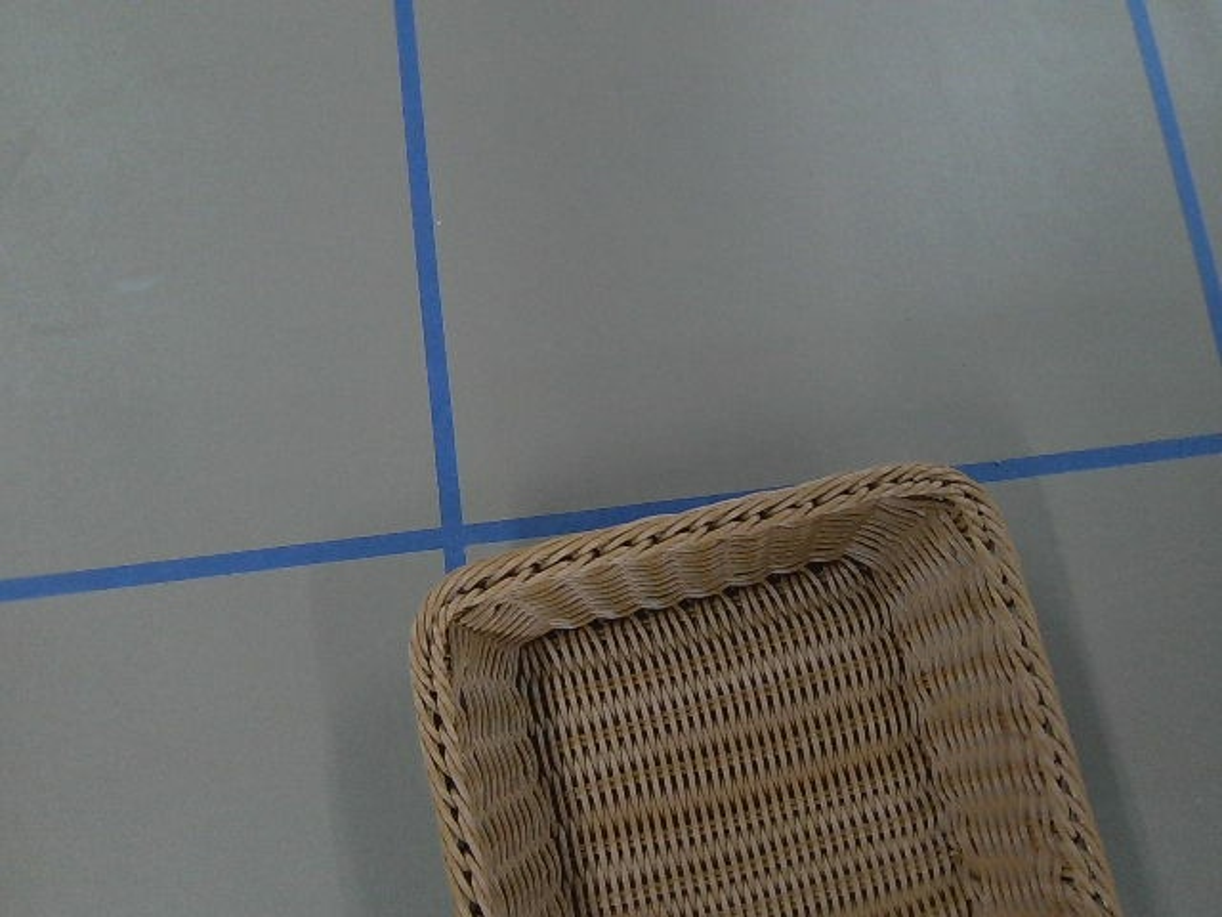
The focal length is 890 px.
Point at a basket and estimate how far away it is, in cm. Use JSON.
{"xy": [764, 765], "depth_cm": 39.5}
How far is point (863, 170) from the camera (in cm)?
47.4
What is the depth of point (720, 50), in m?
0.48
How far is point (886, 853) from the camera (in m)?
0.39
